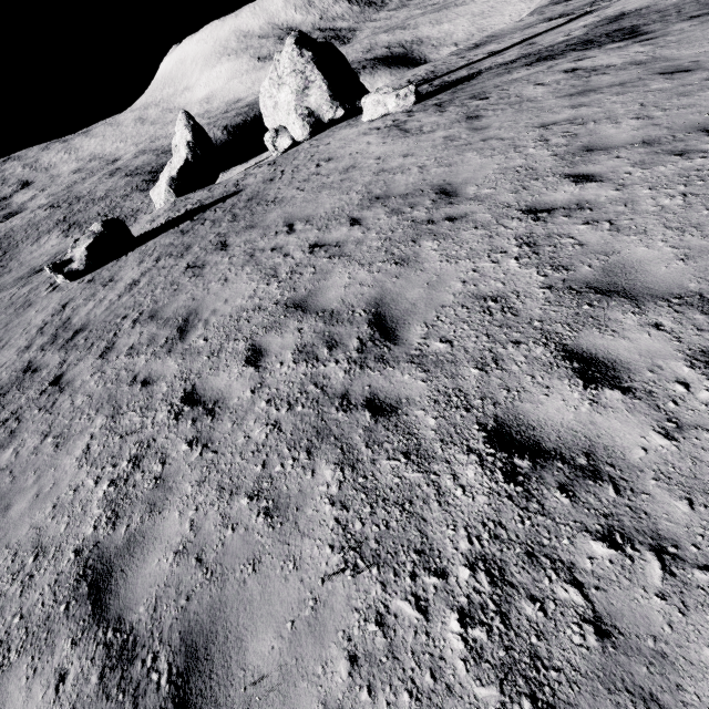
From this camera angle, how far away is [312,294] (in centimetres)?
594

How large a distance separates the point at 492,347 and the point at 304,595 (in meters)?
2.86

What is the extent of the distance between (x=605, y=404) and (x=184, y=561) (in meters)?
3.86

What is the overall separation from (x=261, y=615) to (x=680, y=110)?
9.57 metres

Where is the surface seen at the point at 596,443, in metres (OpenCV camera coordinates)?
(1.86, 0.68, 2.72)

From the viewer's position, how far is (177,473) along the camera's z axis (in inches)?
156

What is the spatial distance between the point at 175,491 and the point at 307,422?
5.16 feet

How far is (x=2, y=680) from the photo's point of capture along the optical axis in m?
2.92

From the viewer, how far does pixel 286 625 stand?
2.54 meters

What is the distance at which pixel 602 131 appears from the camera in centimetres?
665

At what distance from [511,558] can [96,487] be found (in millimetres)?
4566

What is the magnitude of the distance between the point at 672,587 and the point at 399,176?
29.9ft

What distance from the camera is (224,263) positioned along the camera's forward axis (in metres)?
8.74

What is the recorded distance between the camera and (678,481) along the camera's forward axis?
2.37 m

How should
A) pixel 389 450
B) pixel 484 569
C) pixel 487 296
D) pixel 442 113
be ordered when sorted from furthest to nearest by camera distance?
pixel 442 113
pixel 487 296
pixel 389 450
pixel 484 569

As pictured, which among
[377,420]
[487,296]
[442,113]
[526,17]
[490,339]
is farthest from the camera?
[526,17]

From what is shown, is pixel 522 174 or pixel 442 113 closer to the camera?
pixel 522 174

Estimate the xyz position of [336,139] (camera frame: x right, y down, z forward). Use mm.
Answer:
(-918, -10817, 17797)

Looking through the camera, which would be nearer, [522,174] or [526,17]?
[522,174]

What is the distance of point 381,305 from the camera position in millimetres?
5035

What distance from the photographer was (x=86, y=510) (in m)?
4.05

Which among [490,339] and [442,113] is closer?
[490,339]

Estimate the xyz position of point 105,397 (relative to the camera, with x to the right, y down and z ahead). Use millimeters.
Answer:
(-4092, 702, 5832)
